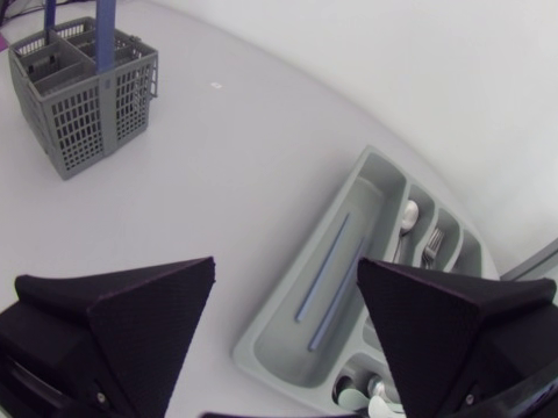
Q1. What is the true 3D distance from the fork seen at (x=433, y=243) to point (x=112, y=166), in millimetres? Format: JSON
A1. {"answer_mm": 483}

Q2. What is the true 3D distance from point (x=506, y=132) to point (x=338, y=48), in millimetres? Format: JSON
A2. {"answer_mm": 472}

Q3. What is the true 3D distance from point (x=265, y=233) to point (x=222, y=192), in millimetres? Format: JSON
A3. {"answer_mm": 73}

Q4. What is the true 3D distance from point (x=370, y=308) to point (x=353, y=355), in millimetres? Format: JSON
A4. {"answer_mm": 164}

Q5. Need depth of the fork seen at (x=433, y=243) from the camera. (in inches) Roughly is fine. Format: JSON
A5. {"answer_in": 15}

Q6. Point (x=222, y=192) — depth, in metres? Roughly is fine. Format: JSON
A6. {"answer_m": 0.31}

